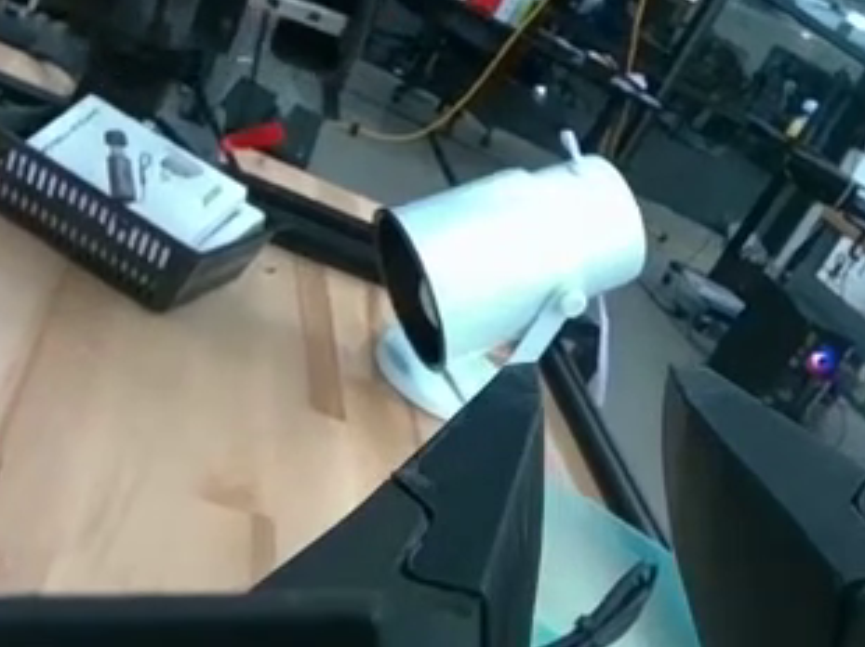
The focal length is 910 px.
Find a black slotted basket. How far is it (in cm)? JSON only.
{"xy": [32, 191], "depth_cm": 50.1}
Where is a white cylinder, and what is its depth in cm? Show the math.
Pixel: (528, 235)
Endpoints: (391, 294), (640, 213)
Size in the image = √((640 − 391)² + (294 − 213)²) = 262 px
Real size ≈ 17.2 cm
Depth = focal length × real size ÷ size in the image = 910 × 17.2 ÷ 262 = 59.7 cm
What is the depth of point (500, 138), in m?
4.239
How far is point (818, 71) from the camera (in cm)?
449.3
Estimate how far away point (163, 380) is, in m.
0.465
